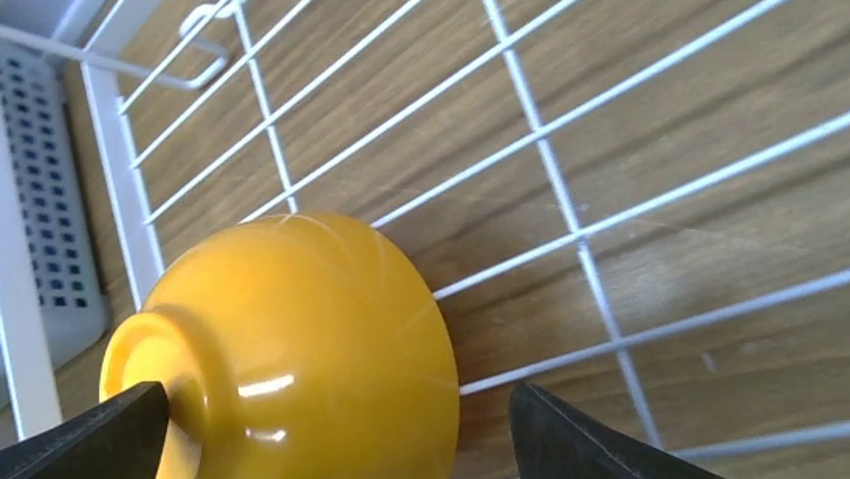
1. Report fingertip-to-orange bowl located at (x=291, y=337) range. (in mm) Roughly is fine.
23mm.
